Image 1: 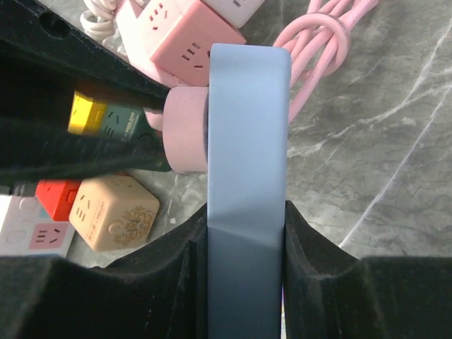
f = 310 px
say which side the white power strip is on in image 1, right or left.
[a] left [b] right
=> a
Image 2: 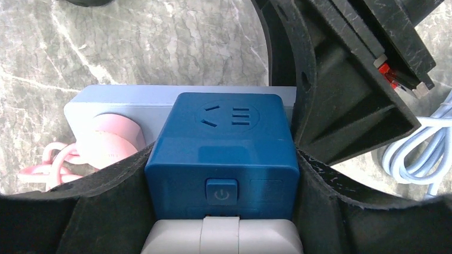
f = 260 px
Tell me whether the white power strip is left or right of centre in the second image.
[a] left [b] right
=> a
